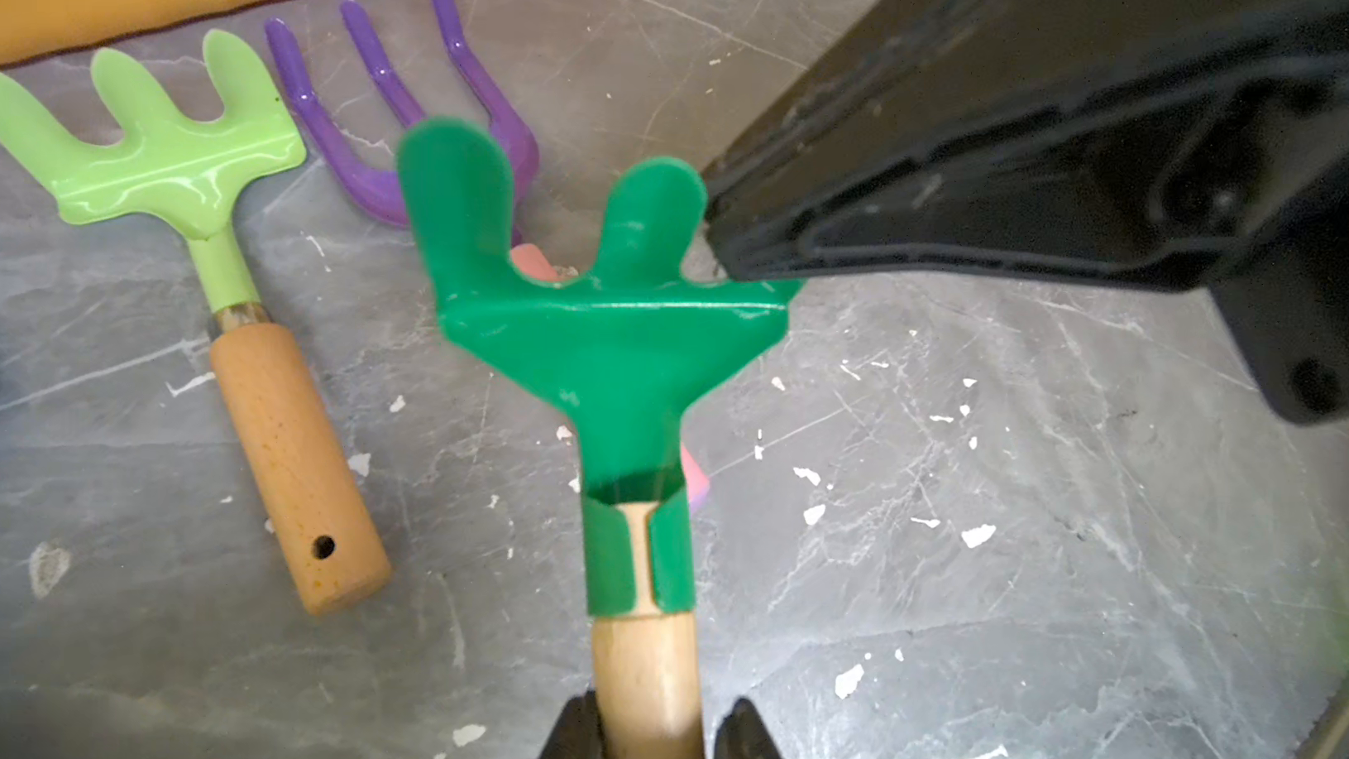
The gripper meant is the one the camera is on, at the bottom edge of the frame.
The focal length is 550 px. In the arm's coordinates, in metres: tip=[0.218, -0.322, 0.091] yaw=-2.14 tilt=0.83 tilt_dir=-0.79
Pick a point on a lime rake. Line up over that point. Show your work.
Lime rake: at (180, 165)
Where the gripper would land: (650, 727)
Offset right in the image ≈ -0.139 m
Offset up in the image ≈ 0.147 m
Image right, in the arm's axes = (cos(yaw), sin(yaw)) = (cos(-2.14), sin(-2.14)) = (-0.539, -0.842)
Image up, in the arm's axes = (-sin(yaw), cos(yaw)) = (0.842, -0.539)
Move = offset right × image right + offset up × image up = -0.139 × (-0.539, -0.842) + 0.147 × (0.842, -0.539) = (0.199, 0.038) m
Target = tip + move = (0.218, -0.322) + (0.199, 0.038) = (0.417, -0.284) m
Length of the move = √(0.199² + 0.038²) = 0.203 m
Lined up before moving (within 0.02 m)? 0.203 ≥ 0.02, so no
